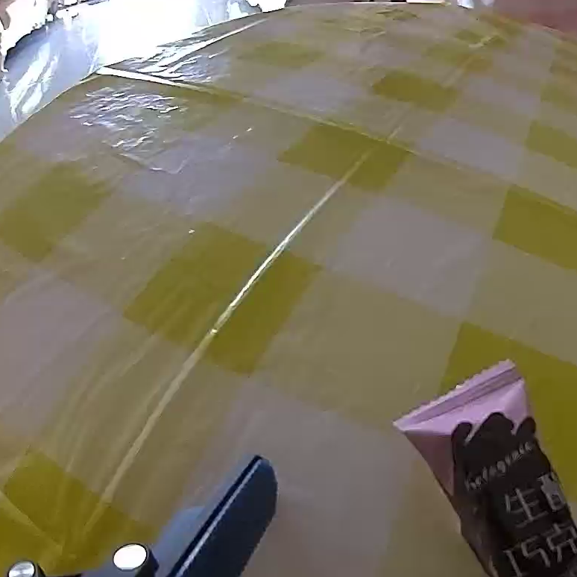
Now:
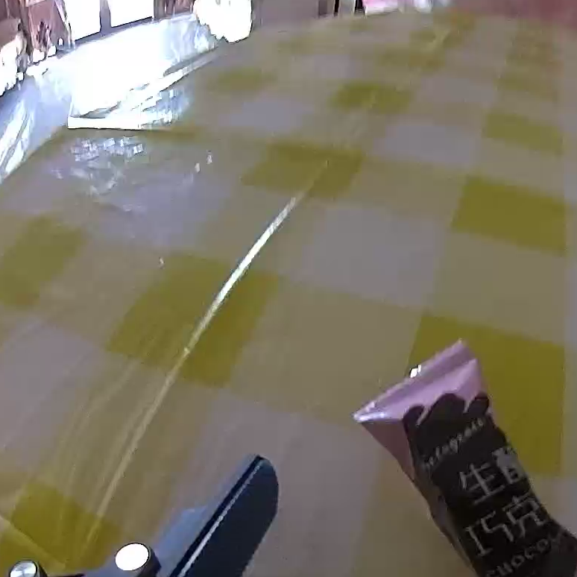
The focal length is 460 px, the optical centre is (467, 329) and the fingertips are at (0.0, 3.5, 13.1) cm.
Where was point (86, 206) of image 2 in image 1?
[113, 159]
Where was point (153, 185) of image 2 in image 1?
[186, 148]
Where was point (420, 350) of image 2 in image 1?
[461, 361]
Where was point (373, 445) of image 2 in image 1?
[411, 454]
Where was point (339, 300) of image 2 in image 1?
[378, 297]
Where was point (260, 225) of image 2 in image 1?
[301, 206]
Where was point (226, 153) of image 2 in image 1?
[265, 126]
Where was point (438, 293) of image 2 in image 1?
[477, 303]
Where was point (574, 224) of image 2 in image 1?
out of view
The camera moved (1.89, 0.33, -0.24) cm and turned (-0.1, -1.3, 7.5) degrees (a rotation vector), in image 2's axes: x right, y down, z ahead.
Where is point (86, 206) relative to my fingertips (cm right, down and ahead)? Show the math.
In image 1: (113, 159)
Lens distortion: too large to triangulate
Depth by eye ~ 18.1 cm
Right of the camera ~ -20.9 cm
Down from the camera ~ -6.8 cm
From the fingertips = (right, down, depth) - fingertips = (-20.9, -6.8, 18.1) - (0.0, 3.5, 13.1) = (-20.9, -10.3, 5.0) cm
Is that point where the fingertips would close? no
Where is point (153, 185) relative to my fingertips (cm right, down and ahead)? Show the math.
In image 1: (186, 148)
Lens distortion: too large to triangulate
Depth by eye ~ 19.9 cm
Right of the camera ~ -17.2 cm
Down from the camera ~ -7.8 cm
From the fingertips = (right, down, depth) - fingertips = (-17.2, -7.8, 19.9) - (0.0, 3.5, 13.1) = (-17.2, -11.3, 6.8) cm
Is that point where the fingertips would close? no
